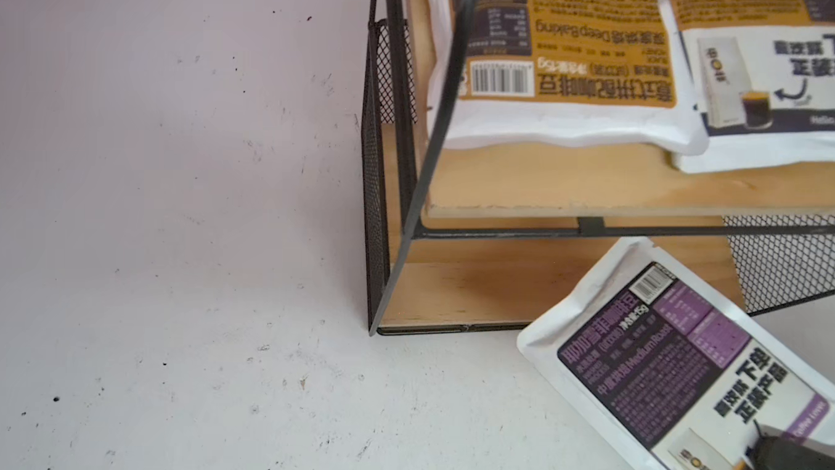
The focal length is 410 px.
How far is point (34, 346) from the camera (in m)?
0.270
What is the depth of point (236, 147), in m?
0.322
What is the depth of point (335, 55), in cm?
35.4
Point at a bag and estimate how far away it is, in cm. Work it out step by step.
Position in the image: (678, 378)
Endpoints: (621, 455), (759, 326)
Span in pixels = sqrt((759 - 621)^2 + (455 - 326)^2) = 189 px
Physical span: about 9.7 cm
Depth = focal length * physical span / span in pixels = 410 * 9.7 / 189 = 21.0 cm
